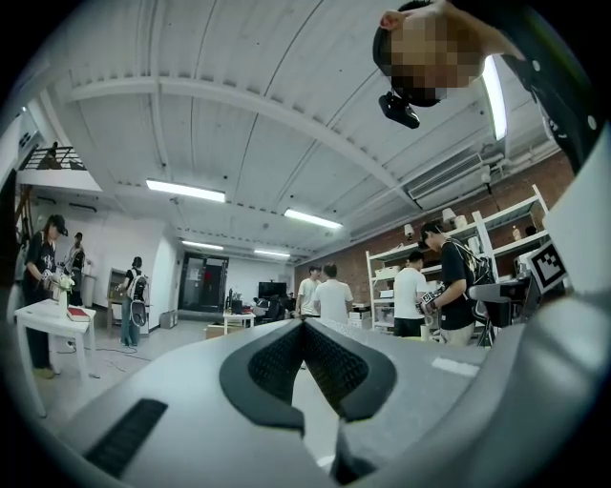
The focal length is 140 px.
Prompt: Let me know the depth of the surface at (339,119).
A: 65 cm B: 511 cm C: 129 cm D: 257 cm
Response: C

Prompt: From the camera, how far is the surface at (326,149)?
A: 168 cm B: 90 cm
Response: A

Prompt: In terms of distance to the camera, which is greater: the surface at (320,186) or the surface at (288,166)?
A: the surface at (288,166) B: the surface at (320,186)
Response: B

Prompt: As seen in the photo, which lies farther from the camera: the surface at (203,216) or the surface at (357,169)?
A: the surface at (357,169) B: the surface at (203,216)
Response: B

